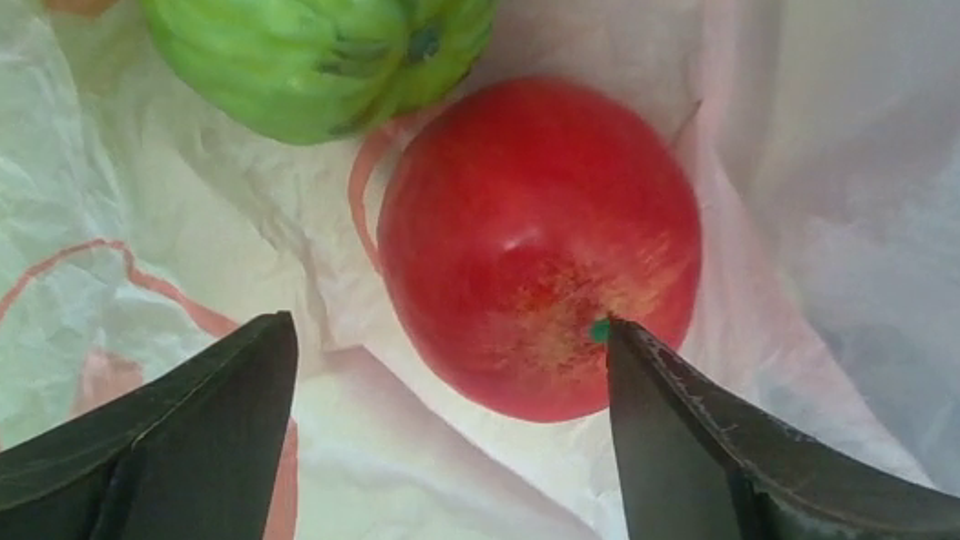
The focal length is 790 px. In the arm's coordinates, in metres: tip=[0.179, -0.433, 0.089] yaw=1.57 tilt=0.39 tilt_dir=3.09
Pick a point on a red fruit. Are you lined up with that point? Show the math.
Red fruit: pixel (563, 280)
Going straight down, the gripper lands at: (453, 174)
Gap right in the image ≈ 0.023 m
Gap up in the image ≈ 0.005 m (as if seen from straight overhead; perspective puts the point's pixel below the landing spot)
Image right, in the arm's axes = (cos(yaw), sin(yaw)) = (cos(1.57), sin(1.57)) = (0.001, 1.000)
Image up, in the arm's axes = (-sin(yaw), cos(yaw)) = (-1.000, 0.001)
Move = gap right × image right + gap up × image up = 0.023 × (0.001, 1.000) + 0.005 × (-1.000, 0.001) = (-0.005, 0.023) m
Target = tip + move = (0.179, -0.433) + (-0.005, 0.023) = (0.174, -0.410) m
Distance to move = √((-0.005)² + 0.023²) = 0.024 m
Lined up (within 0.02 m)? 0.024 ≥ 0.02, so no
